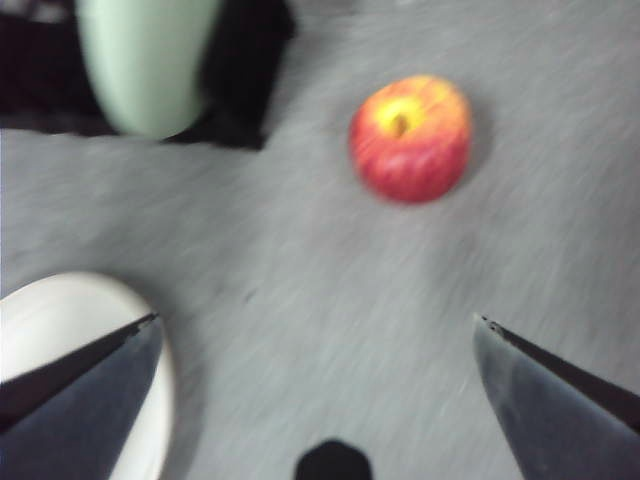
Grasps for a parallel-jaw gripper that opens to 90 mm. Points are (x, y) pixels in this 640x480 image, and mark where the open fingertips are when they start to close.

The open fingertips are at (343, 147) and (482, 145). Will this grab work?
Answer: Yes

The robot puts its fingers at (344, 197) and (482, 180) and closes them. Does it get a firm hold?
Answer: No

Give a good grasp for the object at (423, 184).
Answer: [[340, 165], [484, 133]]

